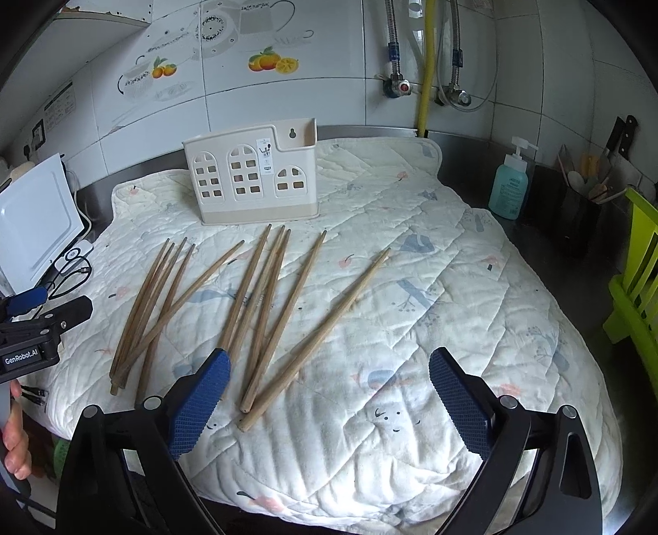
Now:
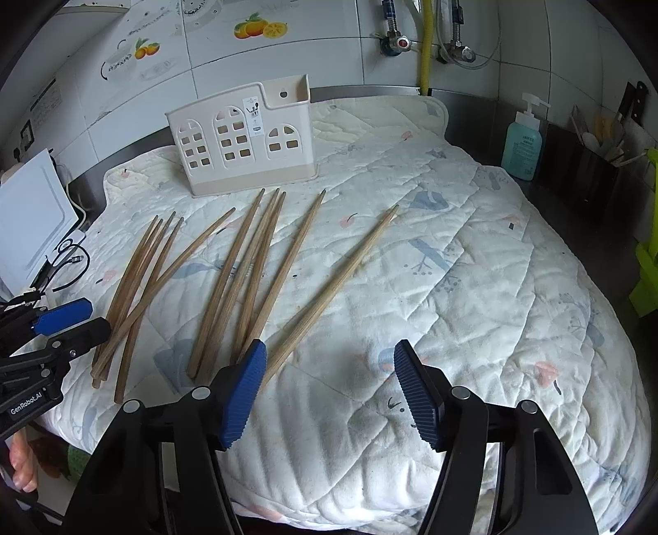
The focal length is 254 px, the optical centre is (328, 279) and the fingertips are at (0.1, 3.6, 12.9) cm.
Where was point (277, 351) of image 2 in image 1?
[286, 370]
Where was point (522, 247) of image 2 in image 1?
[498, 286]
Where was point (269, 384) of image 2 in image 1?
[279, 396]
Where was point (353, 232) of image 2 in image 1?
[350, 272]
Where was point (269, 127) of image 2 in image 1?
[279, 168]
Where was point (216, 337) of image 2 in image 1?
[232, 357]
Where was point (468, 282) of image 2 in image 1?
[445, 318]
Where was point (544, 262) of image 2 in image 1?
[517, 299]
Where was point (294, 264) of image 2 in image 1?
[300, 298]
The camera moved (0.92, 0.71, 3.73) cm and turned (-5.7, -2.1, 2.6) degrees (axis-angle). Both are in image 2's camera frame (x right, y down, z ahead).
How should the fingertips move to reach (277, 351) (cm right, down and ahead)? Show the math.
Match in image 1: (286, 370)
Lens distortion: small
With the camera's turn undone = (286, 370) rotated by (5.7, 2.1, -2.6) degrees = (300, 344)
Disparity in x = 300 - 277 = 23 px
Pixels from centre = 300 - 328 = -28 px
Depth = (focal length · move right - pixels from centre · move ahead) / disparity = (254 · 0.92 - (-28) · 3.73) / 23 = (233.68 - (-104.44)) / 23 = 338.12 / 23 = 14.7 cm
Right of the camera ≈ -3.1 cm
Down from the camera ≈ 4.3 cm
From the fingertips = (right, down, depth) - fingertips = (-3.1, 4.3, 14.7) - (0.1, 3.6, 12.9) = (-3.2, 0.7, 1.8) cm
Would closing now pinch that exact spot? no
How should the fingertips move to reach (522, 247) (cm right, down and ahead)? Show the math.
Match in image 1: (498, 286)
Lens distortion: too large to triangulate
Depth by eye ≈ 19.1 cm
Right of the camera ≈ 18.8 cm
Down from the camera ≈ -3.2 cm
From the fingertips = (right, down, depth) - fingertips = (18.8, -3.2, 19.1) - (0.1, 3.6, 12.9) = (18.7, -6.8, 6.2) cm
Would closing now pinch that exact spot? no
